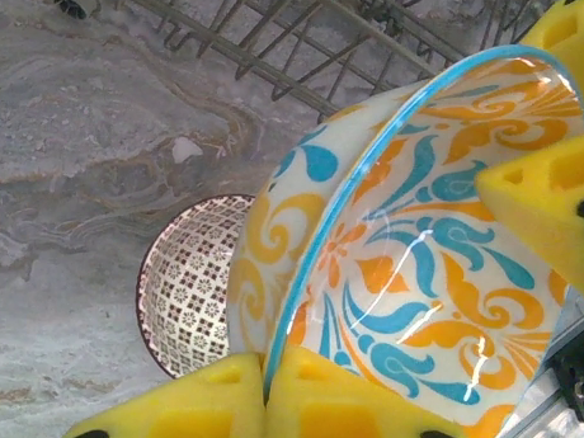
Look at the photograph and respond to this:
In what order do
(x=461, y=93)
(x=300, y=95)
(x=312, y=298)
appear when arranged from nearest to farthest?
(x=461, y=93)
(x=312, y=298)
(x=300, y=95)

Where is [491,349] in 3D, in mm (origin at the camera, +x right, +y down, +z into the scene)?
(64, 42, 166)

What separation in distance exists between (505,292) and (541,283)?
1.1 cm

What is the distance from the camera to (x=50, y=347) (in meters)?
0.308

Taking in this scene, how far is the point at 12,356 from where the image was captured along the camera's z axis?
11.74 inches

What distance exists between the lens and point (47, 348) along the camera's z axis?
307 mm

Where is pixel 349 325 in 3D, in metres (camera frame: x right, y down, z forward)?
(0.018, 0.034, 0.166)

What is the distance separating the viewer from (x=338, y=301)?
16.1 centimetres

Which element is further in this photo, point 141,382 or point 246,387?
point 141,382

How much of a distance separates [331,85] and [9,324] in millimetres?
292

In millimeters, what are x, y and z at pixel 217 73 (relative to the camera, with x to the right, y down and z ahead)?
(-56, -110, 366)

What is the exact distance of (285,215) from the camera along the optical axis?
0.303 feet

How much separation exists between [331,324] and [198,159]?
224 millimetres

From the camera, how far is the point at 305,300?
0.150m

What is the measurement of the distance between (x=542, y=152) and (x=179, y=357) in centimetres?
21.9

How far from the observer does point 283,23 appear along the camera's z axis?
0.392 metres

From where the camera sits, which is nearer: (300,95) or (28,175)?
(28,175)

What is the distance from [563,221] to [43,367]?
0.303m

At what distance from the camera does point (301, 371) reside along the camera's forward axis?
82 mm

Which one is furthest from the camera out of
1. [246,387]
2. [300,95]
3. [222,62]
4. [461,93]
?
[300,95]

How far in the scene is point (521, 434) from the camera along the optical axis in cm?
46.0

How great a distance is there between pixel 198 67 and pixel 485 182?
27.4cm
